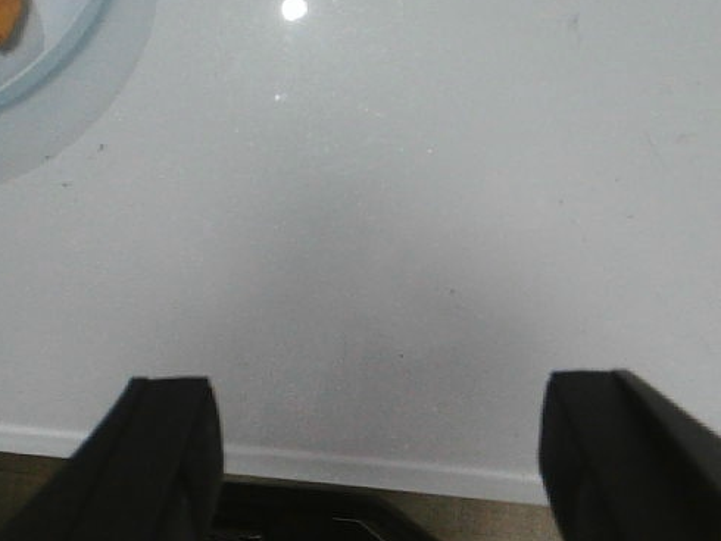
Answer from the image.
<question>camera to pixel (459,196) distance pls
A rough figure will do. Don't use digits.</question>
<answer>Twenty-eight centimetres</answer>
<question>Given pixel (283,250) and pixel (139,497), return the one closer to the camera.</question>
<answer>Pixel (139,497)</answer>
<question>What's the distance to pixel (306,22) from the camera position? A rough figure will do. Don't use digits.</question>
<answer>Thirty centimetres</answer>
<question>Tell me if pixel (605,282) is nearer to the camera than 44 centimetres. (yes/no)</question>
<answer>Yes</answer>
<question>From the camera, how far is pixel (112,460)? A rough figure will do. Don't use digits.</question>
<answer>Nine centimetres</answer>
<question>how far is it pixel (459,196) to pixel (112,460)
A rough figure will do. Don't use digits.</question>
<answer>Twenty-one centimetres</answer>
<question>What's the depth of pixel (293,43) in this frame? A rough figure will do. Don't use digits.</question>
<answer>Thirty centimetres</answer>
